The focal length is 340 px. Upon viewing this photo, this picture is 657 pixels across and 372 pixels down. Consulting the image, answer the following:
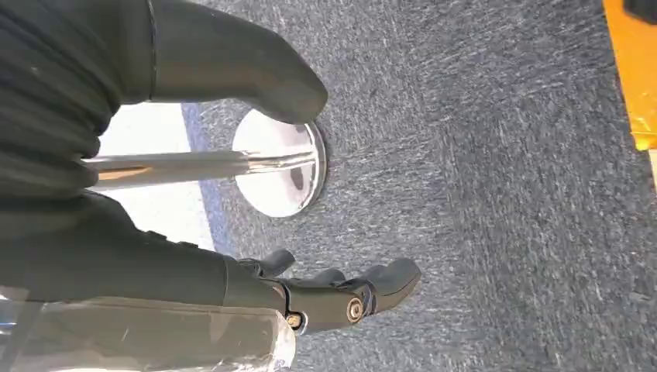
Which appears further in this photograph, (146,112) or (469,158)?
(146,112)

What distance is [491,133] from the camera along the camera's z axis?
0.63m

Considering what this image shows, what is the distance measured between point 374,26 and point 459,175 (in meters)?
0.37

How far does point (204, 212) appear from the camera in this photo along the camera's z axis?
1183 mm

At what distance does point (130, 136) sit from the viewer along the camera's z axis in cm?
104.3

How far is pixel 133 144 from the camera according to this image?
1051 mm

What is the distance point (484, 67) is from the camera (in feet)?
2.04

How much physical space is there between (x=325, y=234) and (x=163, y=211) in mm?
568

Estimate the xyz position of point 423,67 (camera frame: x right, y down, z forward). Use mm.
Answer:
(193, -247, 683)

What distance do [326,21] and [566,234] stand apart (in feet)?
2.20

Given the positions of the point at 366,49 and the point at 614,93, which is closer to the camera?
the point at 614,93

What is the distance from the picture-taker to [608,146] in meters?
0.54

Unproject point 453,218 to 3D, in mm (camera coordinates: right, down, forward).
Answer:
(261, 62, 701)

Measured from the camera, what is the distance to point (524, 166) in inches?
24.08

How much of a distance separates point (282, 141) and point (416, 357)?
25.05 inches

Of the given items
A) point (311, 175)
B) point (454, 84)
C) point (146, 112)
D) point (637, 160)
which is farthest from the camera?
point (146, 112)

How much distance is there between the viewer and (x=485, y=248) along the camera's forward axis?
0.67 m

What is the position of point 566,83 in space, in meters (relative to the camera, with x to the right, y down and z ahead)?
(0.399, -0.177, 0.558)

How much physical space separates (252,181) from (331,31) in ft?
1.51

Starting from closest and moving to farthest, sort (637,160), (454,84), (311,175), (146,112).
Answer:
(637,160) → (454,84) → (311,175) → (146,112)

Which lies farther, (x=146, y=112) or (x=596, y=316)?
(x=146, y=112)

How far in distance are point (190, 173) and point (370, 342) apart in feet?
2.02

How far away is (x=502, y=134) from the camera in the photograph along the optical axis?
0.62 metres
